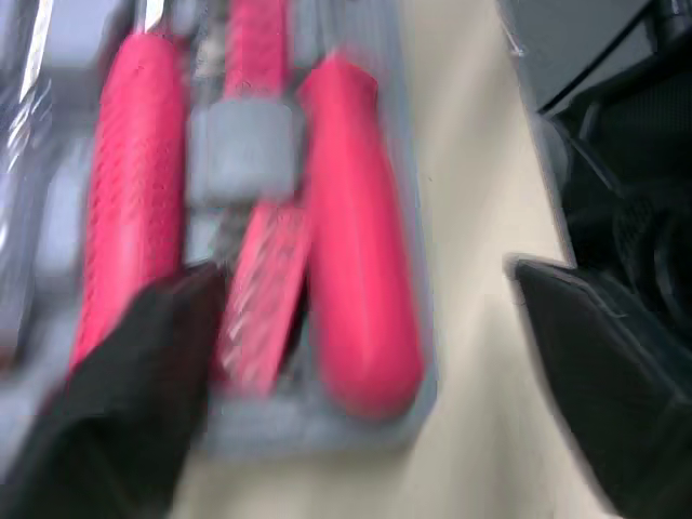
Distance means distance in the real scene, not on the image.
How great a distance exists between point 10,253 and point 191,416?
67mm

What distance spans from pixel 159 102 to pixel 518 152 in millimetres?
110

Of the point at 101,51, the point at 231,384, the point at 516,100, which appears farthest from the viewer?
the point at 516,100

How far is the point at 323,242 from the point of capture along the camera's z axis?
97 mm

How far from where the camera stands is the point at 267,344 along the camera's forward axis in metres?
0.091

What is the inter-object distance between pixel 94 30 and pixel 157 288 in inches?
3.45

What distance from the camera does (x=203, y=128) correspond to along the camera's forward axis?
111 mm

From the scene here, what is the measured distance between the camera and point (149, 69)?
0.362ft

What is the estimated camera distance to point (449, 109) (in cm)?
13.9

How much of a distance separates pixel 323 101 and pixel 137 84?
0.158ft

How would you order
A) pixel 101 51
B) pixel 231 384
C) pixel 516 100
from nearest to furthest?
1. pixel 231 384
2. pixel 101 51
3. pixel 516 100

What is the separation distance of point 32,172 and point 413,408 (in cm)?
11.3

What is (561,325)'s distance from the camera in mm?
75

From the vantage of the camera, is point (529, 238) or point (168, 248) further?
point (529, 238)

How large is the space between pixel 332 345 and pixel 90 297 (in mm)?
55

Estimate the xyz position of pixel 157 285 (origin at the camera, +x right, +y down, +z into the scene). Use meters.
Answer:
(-0.033, 0.005, 0.074)

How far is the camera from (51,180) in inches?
4.13

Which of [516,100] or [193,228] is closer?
[193,228]

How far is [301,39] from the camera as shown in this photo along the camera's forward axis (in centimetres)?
13.1

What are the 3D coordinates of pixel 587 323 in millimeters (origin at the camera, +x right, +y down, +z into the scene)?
(39, 11, 67)

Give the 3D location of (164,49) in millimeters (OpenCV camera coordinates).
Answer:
(-50, -58, 115)

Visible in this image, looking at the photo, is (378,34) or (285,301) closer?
(285,301)

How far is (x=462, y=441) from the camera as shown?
0.108 meters
